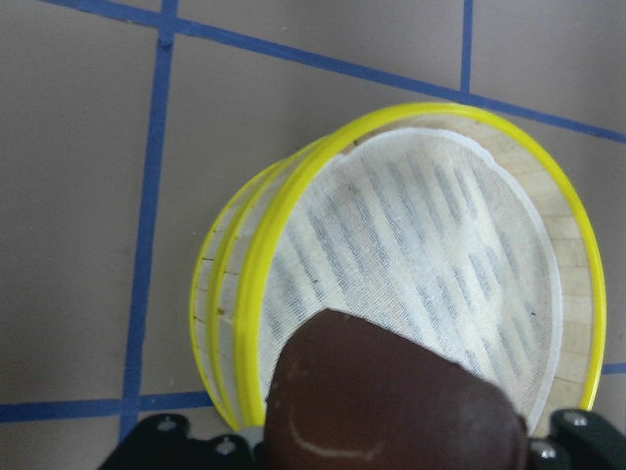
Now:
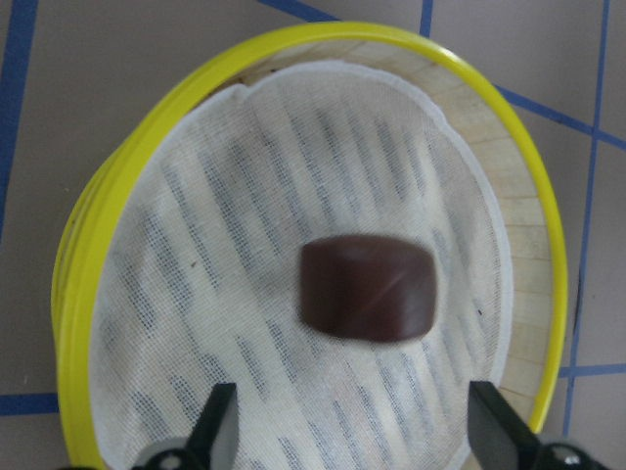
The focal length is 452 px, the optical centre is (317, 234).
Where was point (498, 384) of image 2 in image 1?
[554, 373]
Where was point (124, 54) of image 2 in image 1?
[229, 125]
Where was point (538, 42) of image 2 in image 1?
[571, 67]
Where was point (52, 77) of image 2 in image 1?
[180, 150]
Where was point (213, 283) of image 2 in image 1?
[318, 299]
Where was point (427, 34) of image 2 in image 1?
[468, 75]
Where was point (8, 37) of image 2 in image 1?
[149, 124]
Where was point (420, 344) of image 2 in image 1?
[481, 342]
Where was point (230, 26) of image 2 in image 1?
[305, 93]
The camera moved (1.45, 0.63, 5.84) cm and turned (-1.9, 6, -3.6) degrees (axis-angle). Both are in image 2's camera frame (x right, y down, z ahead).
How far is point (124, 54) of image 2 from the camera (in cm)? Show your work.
Same point in image 1: (229, 125)
Lens distortion: small
With the camera's turn undone = (229, 125) rotated by (1.9, -6, 3.6) degrees = (186, 99)
Parallax in x = 186 - 124 = 62 px
Pixels from centre = 186 - 317 = -131 px
Depth = (focal length * move right - pixels from centre * move ahead) / parallax = (452 * 1.45 - (-131) * 5.84) / 62 = (655.4 - (-765.04)) / 62 = 1420.44 / 62 = 22.9 cm
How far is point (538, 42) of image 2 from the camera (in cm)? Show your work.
Same point in image 1: (571, 67)
Lens distortion: small
With the camera's turn undone = (571, 67) rotated by (1.9, -6, 3.6) degrees = (524, 73)
Parallax in y = 73 - 42 = 31 px
Pixels from centre = 73 - 234 = -161 px
Depth = (focal length * move down - pixels from centre * move ahead) / parallax = (452 * 0.63 - (-161) * 5.84) / 31 = (284.76 - (-940.24)) / 31 = 1225 / 31 = 39.5 cm
